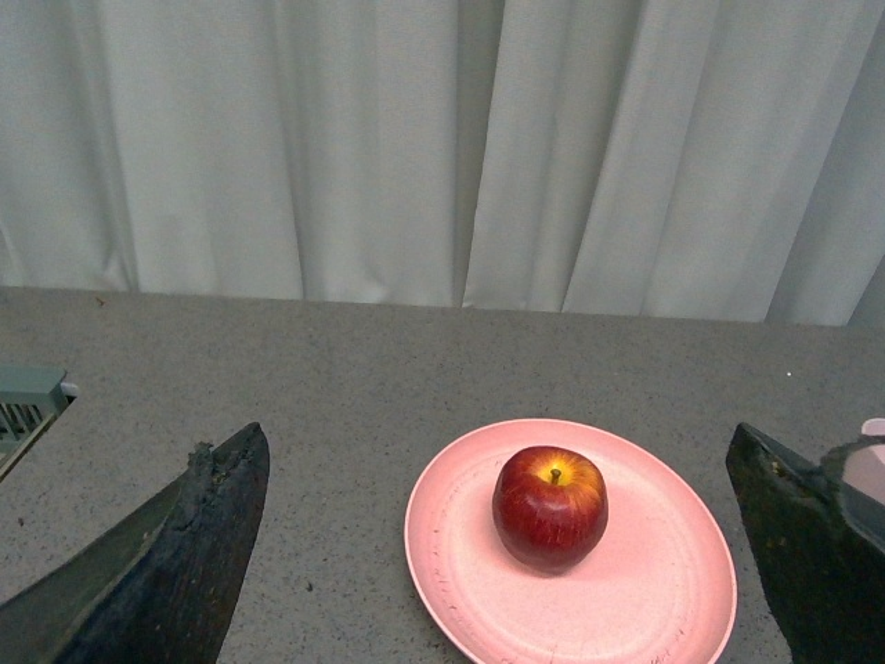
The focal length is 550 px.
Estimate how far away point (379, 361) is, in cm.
60.0
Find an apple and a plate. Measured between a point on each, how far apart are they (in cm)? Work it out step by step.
Apple: pixel (548, 498), depth ≈ 35.2 cm
Plate: pixel (653, 594), depth ≈ 37.8 cm
Difference across the image ≈ 10.8 cm
Depth difference = 37.8 − 35.2 = 2.6 cm
Straight-line distance = √(difference across the image² + depth difference²) = √(10.8² + 2.6²) = 11.1 cm
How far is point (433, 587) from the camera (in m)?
0.36
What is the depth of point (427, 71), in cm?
54.6
